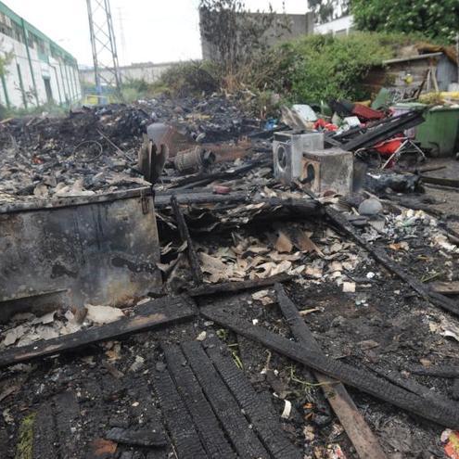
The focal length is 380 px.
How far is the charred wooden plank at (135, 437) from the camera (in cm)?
223.6
